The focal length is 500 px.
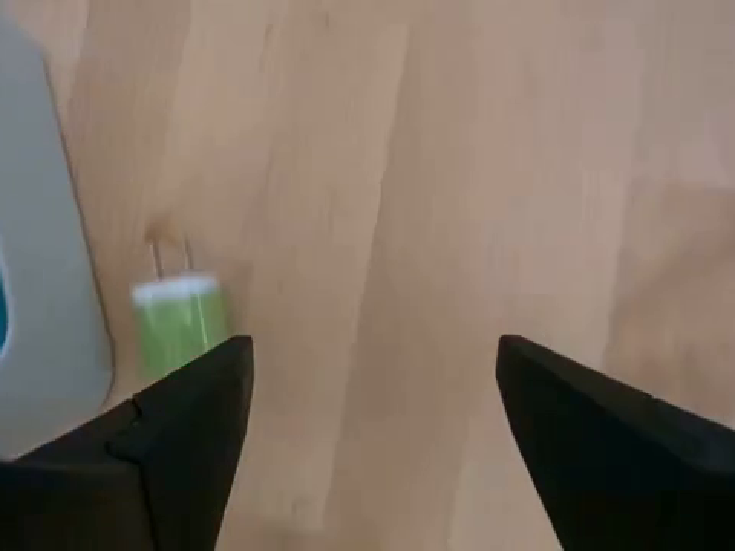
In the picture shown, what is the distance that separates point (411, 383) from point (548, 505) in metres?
0.10

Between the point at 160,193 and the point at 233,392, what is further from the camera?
the point at 160,193

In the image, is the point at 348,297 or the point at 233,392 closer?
the point at 233,392

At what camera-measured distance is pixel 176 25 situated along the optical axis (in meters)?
0.20

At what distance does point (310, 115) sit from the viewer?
0.655 ft

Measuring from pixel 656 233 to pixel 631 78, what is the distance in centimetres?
6.0

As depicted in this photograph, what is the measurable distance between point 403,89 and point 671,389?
15.1 centimetres

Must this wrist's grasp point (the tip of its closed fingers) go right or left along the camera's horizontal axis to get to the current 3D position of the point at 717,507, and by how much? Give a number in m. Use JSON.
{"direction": "right", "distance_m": 0.034}

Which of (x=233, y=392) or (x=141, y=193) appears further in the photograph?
(x=141, y=193)

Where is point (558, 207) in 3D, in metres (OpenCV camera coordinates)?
(0.072, -0.026, 0.194)

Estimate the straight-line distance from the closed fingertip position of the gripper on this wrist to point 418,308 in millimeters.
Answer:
85

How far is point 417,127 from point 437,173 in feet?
0.07

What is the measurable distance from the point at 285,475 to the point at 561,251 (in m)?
0.14

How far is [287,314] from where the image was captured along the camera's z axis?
19.4 cm

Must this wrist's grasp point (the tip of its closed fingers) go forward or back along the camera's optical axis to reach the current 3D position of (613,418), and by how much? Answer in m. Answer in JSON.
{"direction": "back", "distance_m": 0.038}

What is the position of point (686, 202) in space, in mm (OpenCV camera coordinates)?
(118, -27, 192)

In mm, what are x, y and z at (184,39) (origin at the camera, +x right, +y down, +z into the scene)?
(-78, -100, 204)

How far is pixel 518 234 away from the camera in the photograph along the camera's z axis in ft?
0.63

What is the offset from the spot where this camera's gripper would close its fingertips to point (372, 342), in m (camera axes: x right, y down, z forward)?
(-0.001, 0.008, 0.083)

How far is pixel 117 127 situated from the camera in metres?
0.20

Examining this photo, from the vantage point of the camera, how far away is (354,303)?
194 millimetres

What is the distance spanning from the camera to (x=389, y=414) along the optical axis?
19.0 centimetres

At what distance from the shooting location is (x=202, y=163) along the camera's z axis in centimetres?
20.0

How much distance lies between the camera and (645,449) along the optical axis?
66 mm
